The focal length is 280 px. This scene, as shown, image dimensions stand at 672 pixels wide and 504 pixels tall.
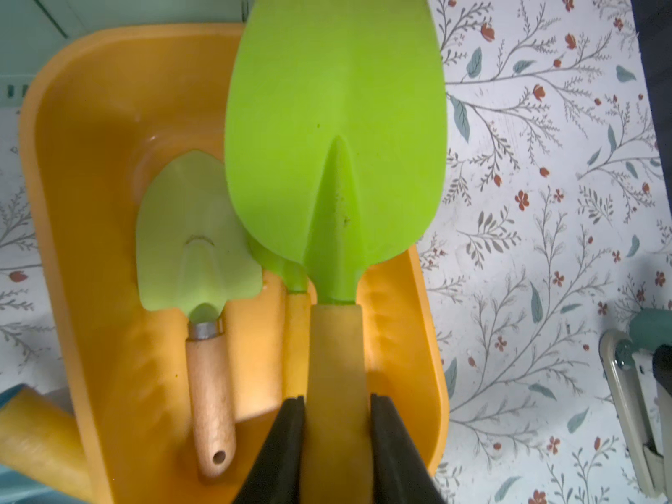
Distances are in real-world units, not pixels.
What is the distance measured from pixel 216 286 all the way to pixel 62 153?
9.0 cm

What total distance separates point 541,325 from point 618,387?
0.331ft

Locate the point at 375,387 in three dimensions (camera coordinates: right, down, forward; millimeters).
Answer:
(28, 92, 205)

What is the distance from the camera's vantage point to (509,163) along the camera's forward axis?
0.26 meters

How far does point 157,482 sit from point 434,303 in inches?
8.00

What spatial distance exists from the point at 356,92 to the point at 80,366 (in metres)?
0.14

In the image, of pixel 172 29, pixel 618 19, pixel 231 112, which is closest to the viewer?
pixel 231 112

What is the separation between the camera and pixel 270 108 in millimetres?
83

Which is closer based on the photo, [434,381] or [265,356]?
[434,381]

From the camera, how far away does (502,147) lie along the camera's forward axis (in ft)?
0.85

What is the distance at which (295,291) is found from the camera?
0.18m

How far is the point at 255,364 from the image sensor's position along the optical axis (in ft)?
0.61

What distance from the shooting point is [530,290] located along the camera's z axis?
0.26 meters

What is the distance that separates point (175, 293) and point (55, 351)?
7.7cm

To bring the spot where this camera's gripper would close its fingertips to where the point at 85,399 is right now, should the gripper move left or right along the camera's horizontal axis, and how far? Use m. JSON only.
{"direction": "left", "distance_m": 0.099}

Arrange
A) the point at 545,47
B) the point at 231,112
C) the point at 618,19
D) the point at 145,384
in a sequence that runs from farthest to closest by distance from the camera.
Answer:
the point at 618,19, the point at 545,47, the point at 145,384, the point at 231,112

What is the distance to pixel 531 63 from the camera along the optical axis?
276 millimetres

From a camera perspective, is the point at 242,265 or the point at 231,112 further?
the point at 242,265

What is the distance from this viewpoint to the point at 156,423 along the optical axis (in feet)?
0.51

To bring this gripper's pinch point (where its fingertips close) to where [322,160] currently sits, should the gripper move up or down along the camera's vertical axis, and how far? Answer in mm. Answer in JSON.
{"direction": "up", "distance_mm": 76}

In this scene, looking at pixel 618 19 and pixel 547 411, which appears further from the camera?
pixel 618 19

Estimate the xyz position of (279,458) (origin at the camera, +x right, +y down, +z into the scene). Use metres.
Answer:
(-0.013, 0.045, 0.066)

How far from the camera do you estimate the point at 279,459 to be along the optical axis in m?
0.07

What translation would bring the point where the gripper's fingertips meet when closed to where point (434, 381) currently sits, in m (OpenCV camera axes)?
(0.055, 0.016, 0.059)

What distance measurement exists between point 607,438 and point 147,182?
444 mm

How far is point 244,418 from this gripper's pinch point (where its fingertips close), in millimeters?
117

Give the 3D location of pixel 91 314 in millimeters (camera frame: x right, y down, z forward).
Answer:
(-108, 26, 123)
